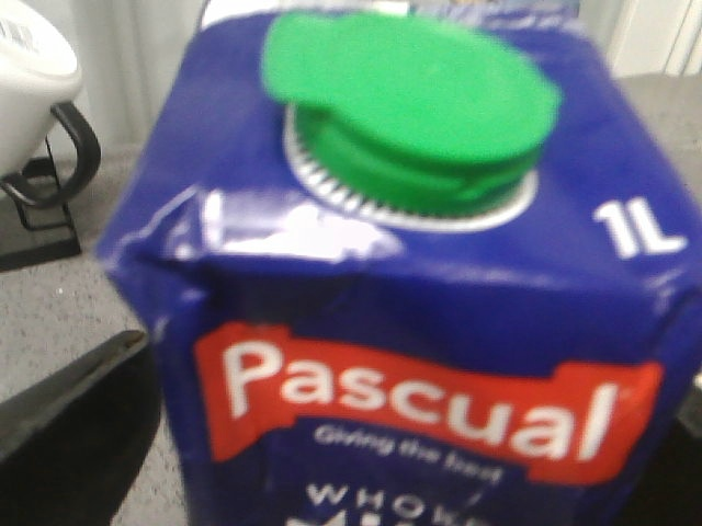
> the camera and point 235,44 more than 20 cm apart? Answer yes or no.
no
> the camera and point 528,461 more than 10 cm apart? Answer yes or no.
no
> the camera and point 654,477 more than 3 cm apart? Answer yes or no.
yes
